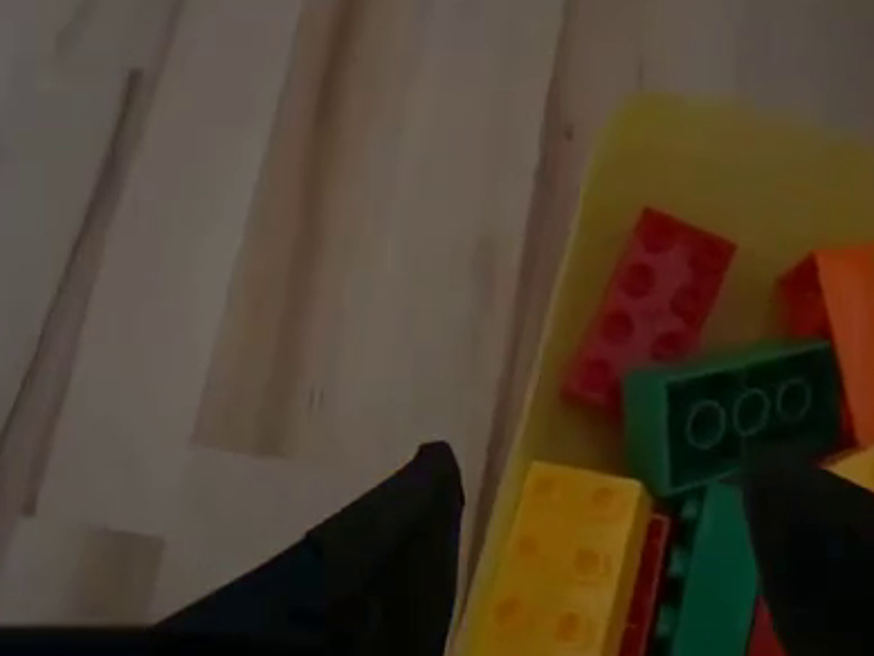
the green block at column 747, row 398 distance from lens ... 8in.
estimated 3D distance, the green block at column 747, row 398 to the red block at column 670, row 270 ... 2in.
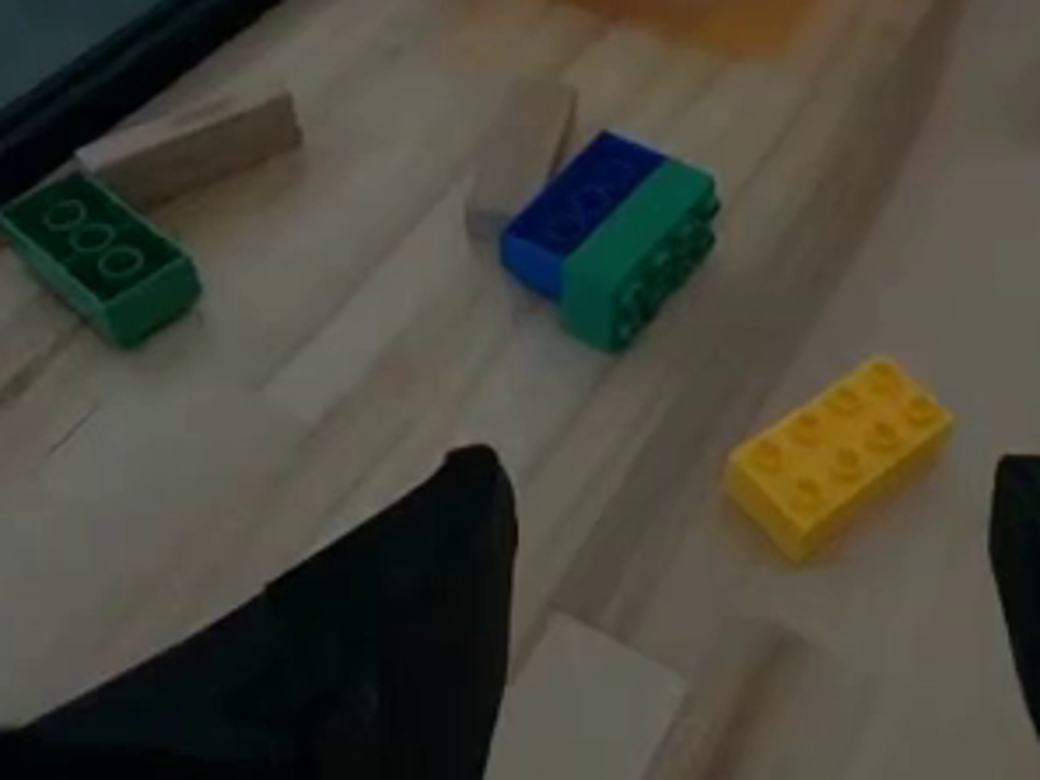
the tan wooden block at column 211, row 138 distance from lens ... 16in.
estimated 3D distance, the yellow brick at column 856, row 442 to the tan wooden block at column 211, row 138 ... 10in.
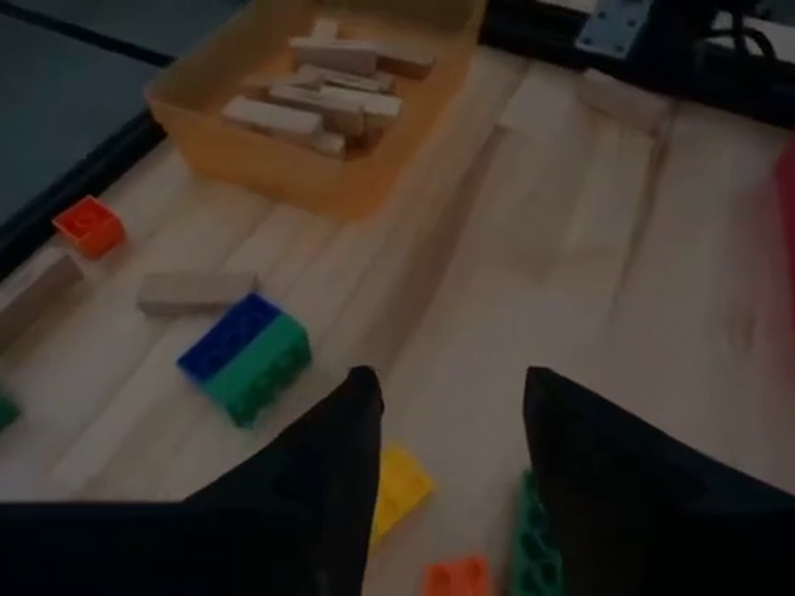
the small blue block at column 250, row 315 distance from lens ... 13in.
estimated 3D distance, the orange brick at column 90, row 224 to the small blue block at column 250, row 315 ... 6in.
